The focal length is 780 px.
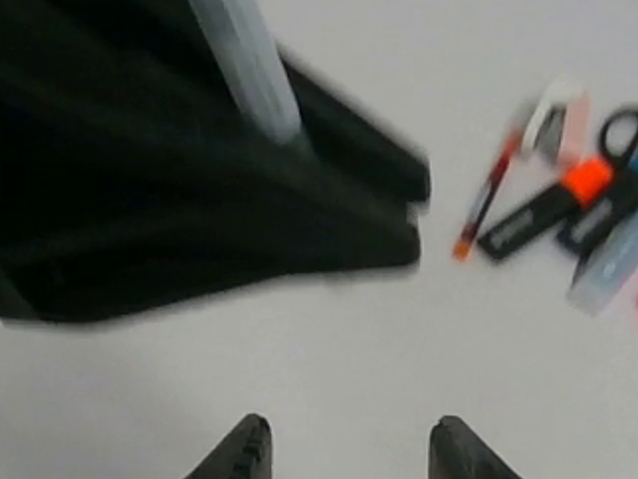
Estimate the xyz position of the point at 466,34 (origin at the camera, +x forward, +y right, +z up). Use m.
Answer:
(0.637, 0.119, 0.164)

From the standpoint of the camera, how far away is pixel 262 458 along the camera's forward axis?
4.97 inches

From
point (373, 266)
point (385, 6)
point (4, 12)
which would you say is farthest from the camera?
point (385, 6)

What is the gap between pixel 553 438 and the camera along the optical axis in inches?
17.19

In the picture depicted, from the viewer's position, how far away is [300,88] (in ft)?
0.499

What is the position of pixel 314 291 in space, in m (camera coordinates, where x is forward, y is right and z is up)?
(0.512, -0.003, -0.035)

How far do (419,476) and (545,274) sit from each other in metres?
0.160

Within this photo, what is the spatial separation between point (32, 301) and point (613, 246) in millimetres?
418

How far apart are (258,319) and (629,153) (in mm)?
284

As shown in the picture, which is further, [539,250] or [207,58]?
[539,250]

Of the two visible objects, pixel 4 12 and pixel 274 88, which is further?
pixel 274 88

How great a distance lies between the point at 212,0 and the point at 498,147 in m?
0.468

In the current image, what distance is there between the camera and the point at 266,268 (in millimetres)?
163

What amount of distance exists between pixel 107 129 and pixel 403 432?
35.8cm

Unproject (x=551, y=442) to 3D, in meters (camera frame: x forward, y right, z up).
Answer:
(0.435, 0.135, -0.117)

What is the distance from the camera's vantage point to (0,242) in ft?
0.471

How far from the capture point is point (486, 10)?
2.140 ft

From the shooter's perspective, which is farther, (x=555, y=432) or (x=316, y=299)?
(x=316, y=299)

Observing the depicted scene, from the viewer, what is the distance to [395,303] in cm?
50.1

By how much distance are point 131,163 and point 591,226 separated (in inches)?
16.47

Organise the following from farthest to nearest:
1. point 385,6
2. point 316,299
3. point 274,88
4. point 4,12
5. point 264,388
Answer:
point 385,6 > point 316,299 > point 264,388 > point 274,88 > point 4,12

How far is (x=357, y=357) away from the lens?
481 mm

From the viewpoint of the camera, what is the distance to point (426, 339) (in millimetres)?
483
